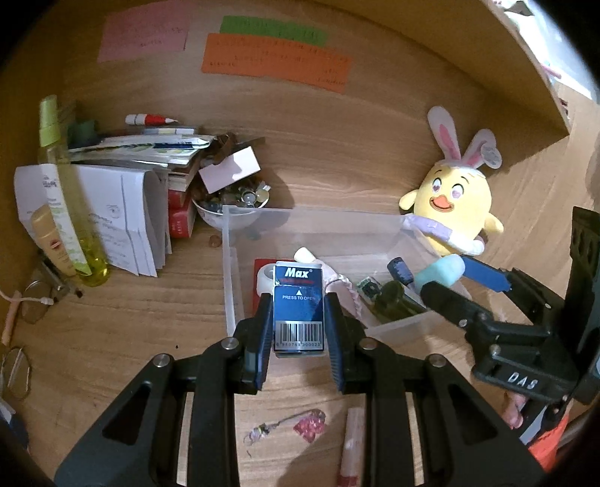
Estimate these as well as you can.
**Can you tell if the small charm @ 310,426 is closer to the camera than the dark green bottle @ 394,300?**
yes

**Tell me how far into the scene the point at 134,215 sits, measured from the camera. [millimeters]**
Around 176 millimeters.

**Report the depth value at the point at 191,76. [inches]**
It's roughly 9.0 inches from the lens.

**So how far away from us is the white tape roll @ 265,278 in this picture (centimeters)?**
Roughly 22.1 centimeters.

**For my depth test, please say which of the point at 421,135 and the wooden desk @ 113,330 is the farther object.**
The more distant is the point at 421,135.

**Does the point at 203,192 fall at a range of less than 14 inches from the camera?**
yes

